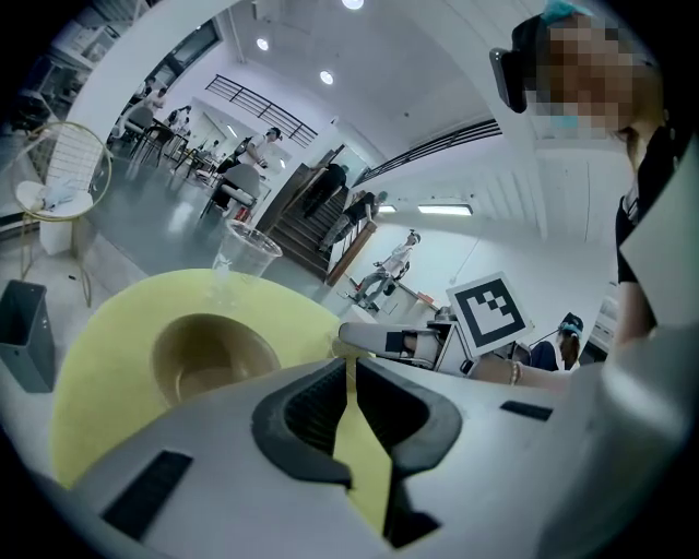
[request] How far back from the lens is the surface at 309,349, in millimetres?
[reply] about 296 mm
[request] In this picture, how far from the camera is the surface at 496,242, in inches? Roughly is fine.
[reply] about 78 in
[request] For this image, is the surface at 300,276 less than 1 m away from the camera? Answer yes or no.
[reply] no
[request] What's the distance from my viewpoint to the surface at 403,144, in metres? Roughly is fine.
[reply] about 4.96 m
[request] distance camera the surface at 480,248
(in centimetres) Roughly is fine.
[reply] about 218 cm
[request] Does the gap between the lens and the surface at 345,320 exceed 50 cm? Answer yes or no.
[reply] no
